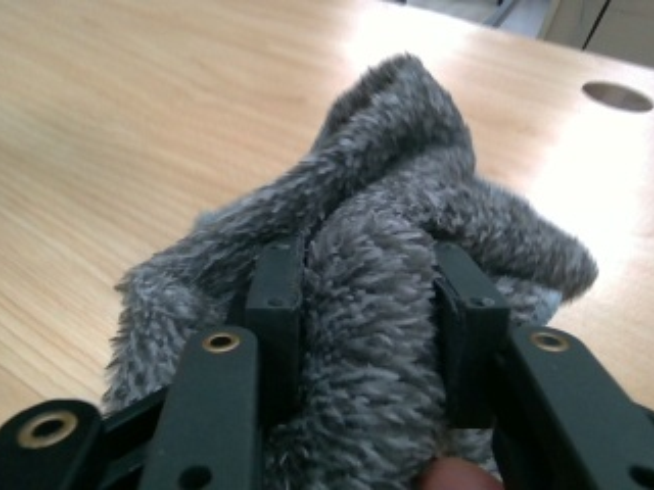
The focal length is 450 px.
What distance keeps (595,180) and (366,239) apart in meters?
0.22

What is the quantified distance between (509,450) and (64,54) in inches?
14.29

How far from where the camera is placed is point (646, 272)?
195 mm

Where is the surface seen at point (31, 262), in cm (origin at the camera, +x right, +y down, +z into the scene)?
(-11.5, 0.7, 17.1)

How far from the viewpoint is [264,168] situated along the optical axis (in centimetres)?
22.8

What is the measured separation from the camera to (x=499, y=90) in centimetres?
32.1

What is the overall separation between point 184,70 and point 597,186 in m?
0.27

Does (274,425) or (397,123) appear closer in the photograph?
(274,425)

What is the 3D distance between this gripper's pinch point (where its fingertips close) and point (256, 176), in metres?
0.12

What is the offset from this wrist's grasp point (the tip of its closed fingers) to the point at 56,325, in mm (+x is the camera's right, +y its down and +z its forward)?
(-101, 21, 39)

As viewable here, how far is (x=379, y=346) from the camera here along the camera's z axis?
0.249 ft

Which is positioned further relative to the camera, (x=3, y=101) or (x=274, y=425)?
(x=3, y=101)

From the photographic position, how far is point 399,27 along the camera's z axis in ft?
1.32

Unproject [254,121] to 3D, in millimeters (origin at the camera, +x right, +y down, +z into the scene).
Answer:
(-43, -73, 261)

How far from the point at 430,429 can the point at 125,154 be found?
8.31 inches

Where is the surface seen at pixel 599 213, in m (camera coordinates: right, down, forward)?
(0.137, -0.016, 0.224)

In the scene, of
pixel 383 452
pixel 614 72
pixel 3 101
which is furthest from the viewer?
pixel 614 72

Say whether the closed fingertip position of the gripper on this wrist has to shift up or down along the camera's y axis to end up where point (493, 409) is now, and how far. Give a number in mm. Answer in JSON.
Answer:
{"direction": "down", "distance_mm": 20}

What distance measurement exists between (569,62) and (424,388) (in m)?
0.40

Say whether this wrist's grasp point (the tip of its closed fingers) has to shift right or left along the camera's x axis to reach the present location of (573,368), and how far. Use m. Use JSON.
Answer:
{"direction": "right", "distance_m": 0.027}

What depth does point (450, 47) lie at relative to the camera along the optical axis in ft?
1.23

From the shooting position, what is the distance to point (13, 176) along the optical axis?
20.8cm

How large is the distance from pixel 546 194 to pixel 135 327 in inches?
8.38

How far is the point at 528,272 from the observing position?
0.374 feet

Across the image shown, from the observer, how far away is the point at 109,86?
0.28 meters

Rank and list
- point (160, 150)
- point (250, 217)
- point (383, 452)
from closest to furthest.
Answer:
point (383, 452)
point (250, 217)
point (160, 150)
